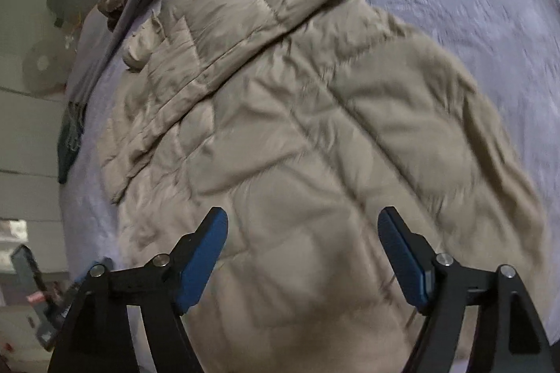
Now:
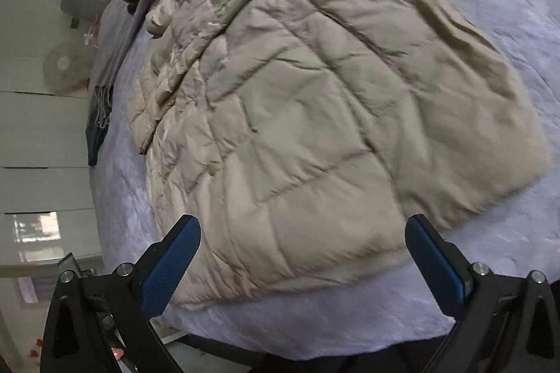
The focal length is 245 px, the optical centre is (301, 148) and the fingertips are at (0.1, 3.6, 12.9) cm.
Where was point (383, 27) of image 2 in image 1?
[424, 154]
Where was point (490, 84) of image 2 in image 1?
[523, 243]
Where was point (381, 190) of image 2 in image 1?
[394, 335]
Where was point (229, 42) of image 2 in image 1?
[217, 117]
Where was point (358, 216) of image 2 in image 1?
[369, 355]
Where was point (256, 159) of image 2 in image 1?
[254, 282]
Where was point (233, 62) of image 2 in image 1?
[222, 150]
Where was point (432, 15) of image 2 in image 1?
[483, 147]
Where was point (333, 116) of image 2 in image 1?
[352, 263]
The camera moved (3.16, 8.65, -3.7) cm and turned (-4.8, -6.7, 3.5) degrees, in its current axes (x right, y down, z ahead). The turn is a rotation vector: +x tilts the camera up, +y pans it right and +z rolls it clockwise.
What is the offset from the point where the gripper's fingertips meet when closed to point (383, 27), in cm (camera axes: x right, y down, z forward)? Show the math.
In image 1: (424, 154)
Lens distortion: too large to triangulate
Estimated depth ≈ 17.5 cm
Right of the camera ≈ 6.7 cm
Down from the camera ≈ -9.9 cm
Offset = (right, down, depth) - fingertips = (6.7, -9.9, 17.5) - (0.1, 3.6, 12.9) = (6.6, -13.5, 4.6) cm
Between the fingers? no
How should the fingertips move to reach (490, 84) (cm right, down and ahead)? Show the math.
In image 1: (523, 243)
Lens distortion: too large to triangulate
Estimated depth ≈ 11.9 cm
Right of the camera ≈ 12.3 cm
Down from the camera ≈ -4.2 cm
Offset = (right, down, depth) - fingertips = (12.3, -4.2, 11.9) - (0.1, 3.6, 12.9) = (12.2, -7.8, -1.0) cm
Between the fingers? no
